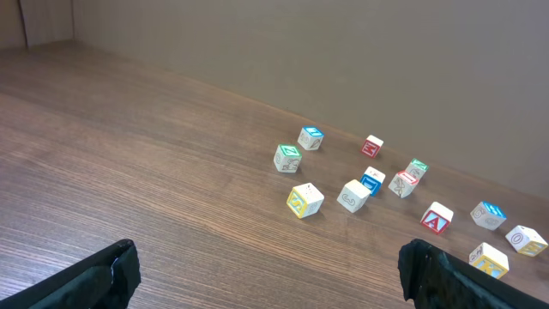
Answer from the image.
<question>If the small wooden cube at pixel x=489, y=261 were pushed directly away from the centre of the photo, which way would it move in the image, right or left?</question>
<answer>right</answer>
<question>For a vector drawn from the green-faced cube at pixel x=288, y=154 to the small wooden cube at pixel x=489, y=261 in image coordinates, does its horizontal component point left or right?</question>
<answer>right</answer>
